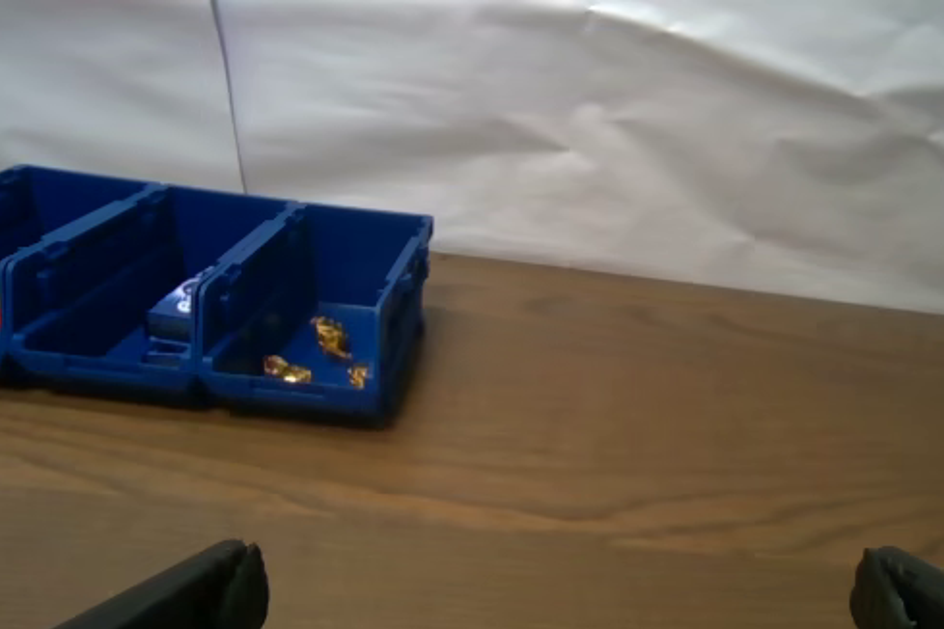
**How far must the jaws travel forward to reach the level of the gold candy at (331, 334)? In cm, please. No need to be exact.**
~31 centimetres

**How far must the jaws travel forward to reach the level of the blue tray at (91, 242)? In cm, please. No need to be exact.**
~29 centimetres

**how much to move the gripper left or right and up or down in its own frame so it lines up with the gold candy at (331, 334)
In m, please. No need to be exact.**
Left by 0.17 metres, down by 0.12 metres

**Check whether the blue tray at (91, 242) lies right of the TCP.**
No

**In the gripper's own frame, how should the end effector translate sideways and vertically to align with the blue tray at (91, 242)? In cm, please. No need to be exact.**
Left by 29 centimetres, down by 5 centimetres

